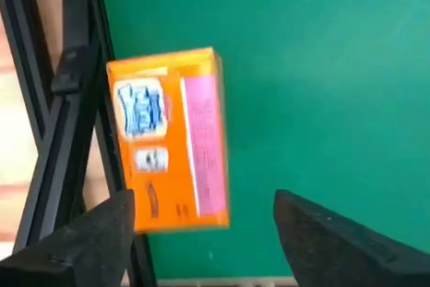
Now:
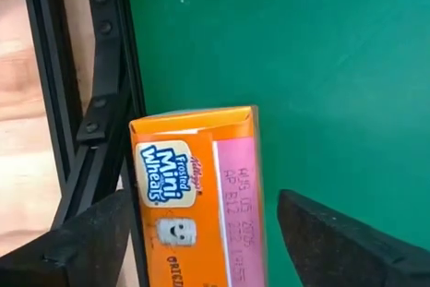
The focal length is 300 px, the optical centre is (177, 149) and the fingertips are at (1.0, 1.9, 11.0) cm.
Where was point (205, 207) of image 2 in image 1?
[175, 136]
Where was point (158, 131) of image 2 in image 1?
[132, 71]
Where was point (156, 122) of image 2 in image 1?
[130, 63]
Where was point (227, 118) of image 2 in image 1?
[192, 58]
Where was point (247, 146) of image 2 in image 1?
[210, 82]
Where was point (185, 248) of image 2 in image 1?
[158, 173]
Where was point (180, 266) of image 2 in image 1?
[155, 188]
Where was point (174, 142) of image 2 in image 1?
[147, 81]
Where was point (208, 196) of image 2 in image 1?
[177, 126]
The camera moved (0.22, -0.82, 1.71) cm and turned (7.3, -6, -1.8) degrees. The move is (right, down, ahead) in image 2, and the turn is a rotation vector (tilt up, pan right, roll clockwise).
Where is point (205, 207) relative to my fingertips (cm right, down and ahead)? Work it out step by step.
Same point in image 1: (175, 136)
Lens distortion: small
Without the rotation = (175, 136) rotated by (-7.3, 6, 1.8) degrees = (206, 175)
Disparity in y = 175 - 207 = -32 px
Pixels from centre = 175 - 149 = 26 px
Depth = (focal length × move down - pixels from centre × move ahead) / disparity = (300 × (-0.82) - 26 × 1.71) / (-32) = (-246 - 44.46) / (-32) = -290.46 / (-32) = 9.1 cm
Right of the camera = (x - centre x) × depth / focal length = (205 - 177) × 9.1 / 300 = 0.8 cm
Down from the camera = (y - centre y) × depth / focal length = (207 - 149) × 9.1 / 300 = 1.8 cm
From the fingertips = (right, down, depth) - fingertips = (0.8, 1.8, 9.1) - (1.0, 1.9, 11.0) = (-0.2, -0.1, -1.9) cm
If I closed now, would that point be between the fingertips? yes
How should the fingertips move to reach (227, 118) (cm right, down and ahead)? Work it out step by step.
Same point in image 1: (192, 58)
Lens distortion: small
Without the rotation = (192, 58) rotated by (-7.3, 6, 1.8) degrees = (225, 99)
Disparity in y = 99 - 118 = -19 px
Pixels from centre = 99 - 149 = -50 px
Depth = (focal length × move down - pixels from centre × move ahead) / disparity = (300 × (-0.82) - (-50) × 1.71) / (-19) = (-246 - (-85.5)) / (-19) = -160.5 / (-19) = 8.4 cm
Right of the camera = (x - centre x) × depth / focal length = (227 - 177) × 8.4 / 300 = 1.4 cm
Down from the camera = (y - centre y) × depth / focal length = (118 - 149) × 8.4 / 300 = -0.9 cm
From the fingertips = (right, down, depth) - fingertips = (1.4, -0.9, 8.4) - (1.0, 1.9, 11.0) = (0.4, -2.8, -2.6) cm
If I closed now, would that point be between the fingertips? no
